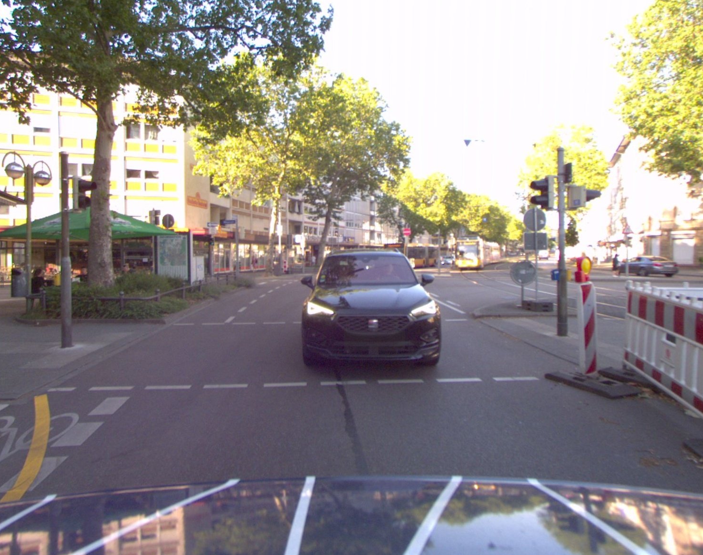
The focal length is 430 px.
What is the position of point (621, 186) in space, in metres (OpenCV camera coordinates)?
(38.81, -13.40, 67.10)

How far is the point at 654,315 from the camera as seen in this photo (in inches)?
186

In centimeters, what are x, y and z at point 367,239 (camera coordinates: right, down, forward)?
(234, -696, 7955)

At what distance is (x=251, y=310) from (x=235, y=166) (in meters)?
19.2

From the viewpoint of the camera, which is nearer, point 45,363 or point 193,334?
point 45,363

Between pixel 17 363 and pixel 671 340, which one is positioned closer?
pixel 671 340

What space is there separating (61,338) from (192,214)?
992 inches

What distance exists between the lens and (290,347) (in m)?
7.84

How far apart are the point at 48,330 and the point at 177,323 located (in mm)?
2810

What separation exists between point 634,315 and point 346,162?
37.8 meters

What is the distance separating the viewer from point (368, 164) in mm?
42337

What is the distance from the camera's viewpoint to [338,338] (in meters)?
5.22

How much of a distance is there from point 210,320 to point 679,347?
9.27m

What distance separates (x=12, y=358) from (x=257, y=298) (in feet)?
31.0

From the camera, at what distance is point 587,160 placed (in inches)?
2031

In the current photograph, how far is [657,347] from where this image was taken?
4671 millimetres

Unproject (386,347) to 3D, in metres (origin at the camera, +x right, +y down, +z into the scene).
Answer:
(0.38, 0.86, 5.44)

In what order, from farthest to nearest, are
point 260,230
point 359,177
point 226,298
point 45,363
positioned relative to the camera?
point 359,177 → point 260,230 → point 226,298 → point 45,363

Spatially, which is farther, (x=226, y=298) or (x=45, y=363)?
(x=226, y=298)

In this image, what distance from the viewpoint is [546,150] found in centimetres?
6204

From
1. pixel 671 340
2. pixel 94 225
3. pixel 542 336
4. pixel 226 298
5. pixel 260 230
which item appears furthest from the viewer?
pixel 260 230

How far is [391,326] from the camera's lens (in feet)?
18.0

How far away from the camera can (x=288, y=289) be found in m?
20.1
